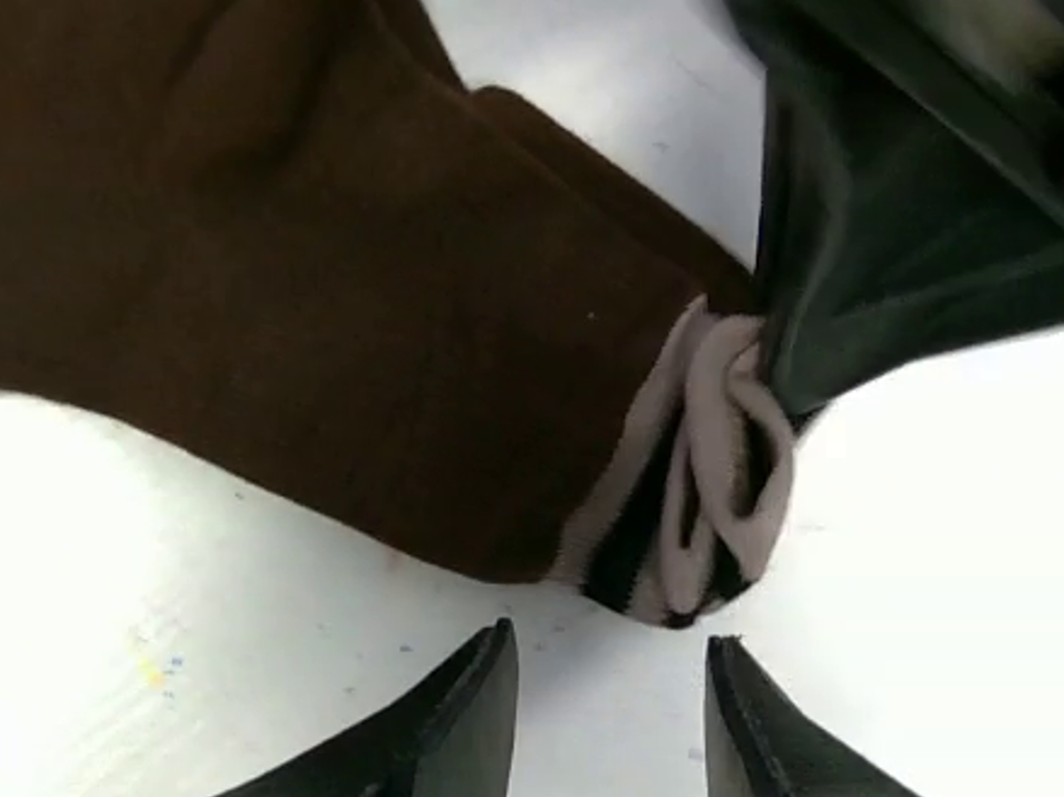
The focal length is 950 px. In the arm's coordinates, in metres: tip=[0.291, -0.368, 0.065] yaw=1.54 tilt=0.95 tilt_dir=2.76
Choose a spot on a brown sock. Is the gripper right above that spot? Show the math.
Brown sock: at (197, 202)
Spot straight below the gripper: (511, 622)
Error right in the image ~ -0.060 m
Error up in the image ~ 0.076 m
Image right, in the arm's axes = (cos(yaw), sin(yaw)) = (cos(1.54), sin(1.54)) = (0.031, 1.000)
Image up, in the arm's axes = (-sin(yaw), cos(yaw)) = (-1.000, 0.031)
Move = error right * image right + error up * image up = -0.060 * (0.031, 1.000) + 0.076 * (-1.000, 0.031) = (-0.078, -0.058) m
Goal = tip + move = (0.291, -0.368) + (-0.078, -0.058) = (0.213, -0.426) m
Distance to move = sqrt((-0.078)**2 + (-0.058)**2) = 0.097 m
Lined up (within 0.02 m)? 0.097 >= 0.02, so no
